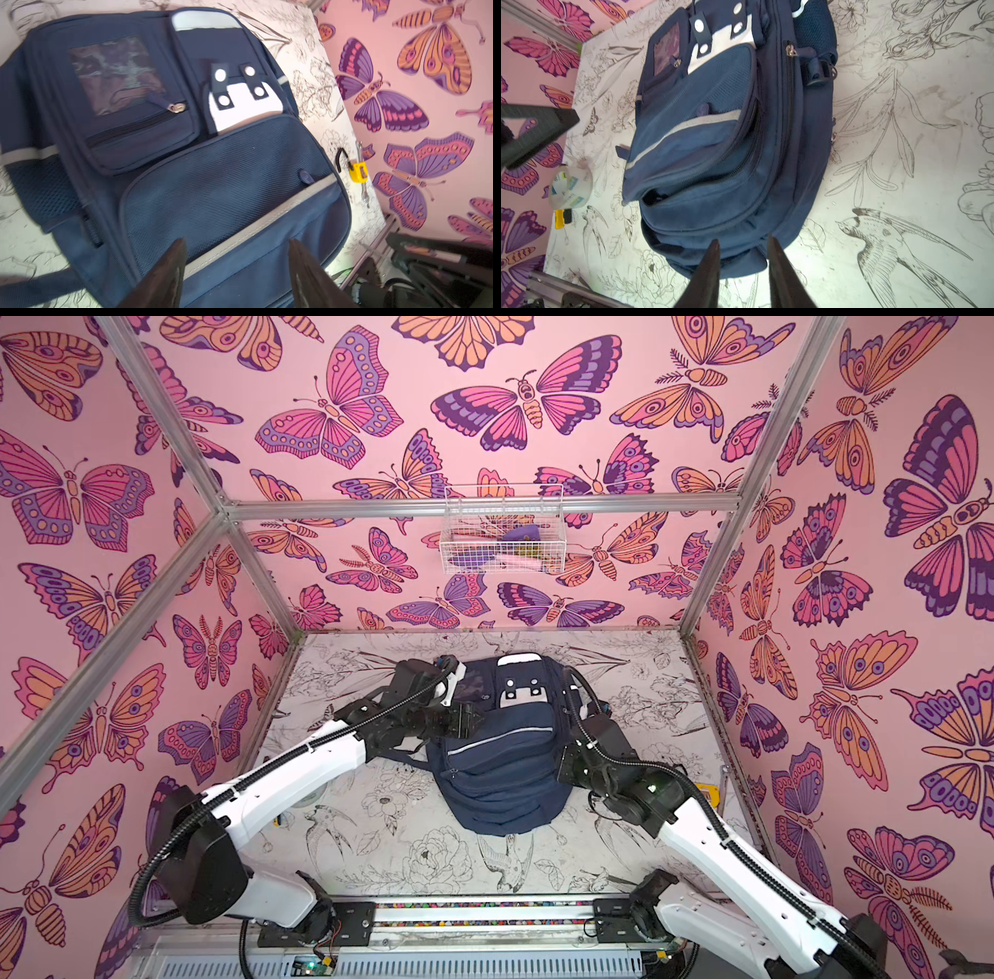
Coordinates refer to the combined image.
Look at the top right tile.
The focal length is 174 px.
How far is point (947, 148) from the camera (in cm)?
20.0
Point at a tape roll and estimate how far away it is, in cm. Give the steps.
Position in the image: (571, 189)
Opposite edges: (568, 165), (572, 208)
Size in pixels = sqrt((572 - 568)^2 + (208 - 165)^2) = 43 px
Real size ≈ 10.5 cm
Depth = focal length * real size / size in pixels = 174 * 10.5 / 43 = 42.5 cm
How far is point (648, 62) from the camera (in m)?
0.359
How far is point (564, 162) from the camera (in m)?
0.551
